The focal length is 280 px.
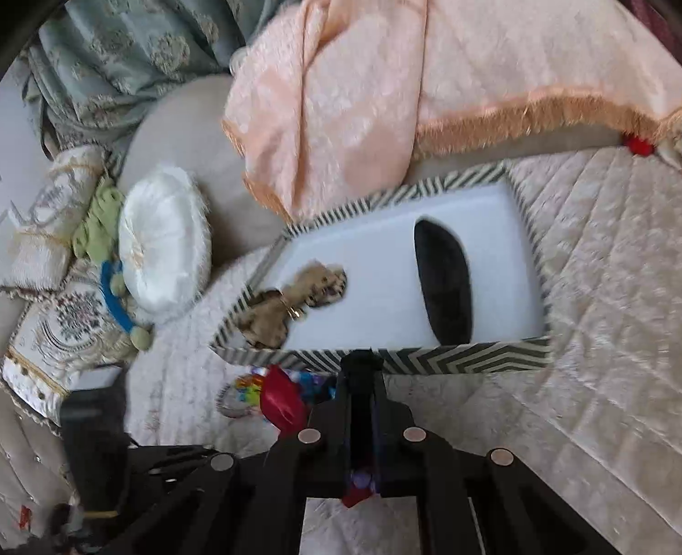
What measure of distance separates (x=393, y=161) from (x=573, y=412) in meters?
0.378

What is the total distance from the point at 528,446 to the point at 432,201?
284 millimetres

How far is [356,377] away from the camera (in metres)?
0.107

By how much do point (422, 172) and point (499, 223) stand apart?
0.192 m

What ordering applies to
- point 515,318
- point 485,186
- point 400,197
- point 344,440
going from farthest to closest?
1. point 400,197
2. point 485,186
3. point 515,318
4. point 344,440

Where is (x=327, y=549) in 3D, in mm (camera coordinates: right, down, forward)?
(-11, 160, 109)

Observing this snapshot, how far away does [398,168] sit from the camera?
393 millimetres

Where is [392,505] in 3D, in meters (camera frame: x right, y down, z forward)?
(0.028, 0.128, 0.119)

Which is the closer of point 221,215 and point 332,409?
point 332,409

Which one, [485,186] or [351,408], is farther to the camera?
[485,186]

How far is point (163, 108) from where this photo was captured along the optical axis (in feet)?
1.776

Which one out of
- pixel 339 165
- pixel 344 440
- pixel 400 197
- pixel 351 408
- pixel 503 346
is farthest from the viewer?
pixel 339 165

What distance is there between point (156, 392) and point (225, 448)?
0.268 meters

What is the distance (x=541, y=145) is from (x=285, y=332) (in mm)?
442

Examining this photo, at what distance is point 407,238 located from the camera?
308 mm

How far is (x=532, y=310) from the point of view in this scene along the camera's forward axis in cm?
16.4

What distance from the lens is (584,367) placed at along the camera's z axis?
0.116 m

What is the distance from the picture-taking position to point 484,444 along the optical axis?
122mm

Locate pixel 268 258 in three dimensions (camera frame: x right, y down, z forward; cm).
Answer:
(-10.5, -2.8, 40.0)

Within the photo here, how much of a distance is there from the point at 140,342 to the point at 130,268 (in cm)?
19.6

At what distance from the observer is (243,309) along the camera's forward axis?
13.72 inches

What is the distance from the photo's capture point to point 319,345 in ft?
0.832

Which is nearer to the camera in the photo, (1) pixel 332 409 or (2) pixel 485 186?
(1) pixel 332 409
